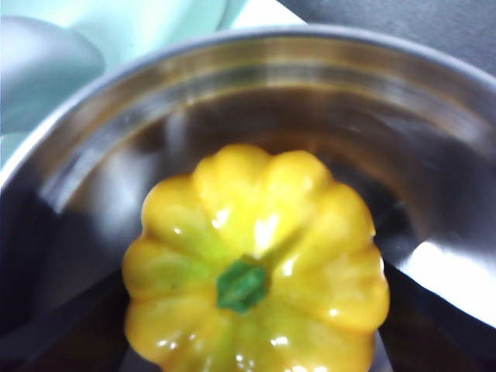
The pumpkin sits 42 mm from the gripper's fingertips.
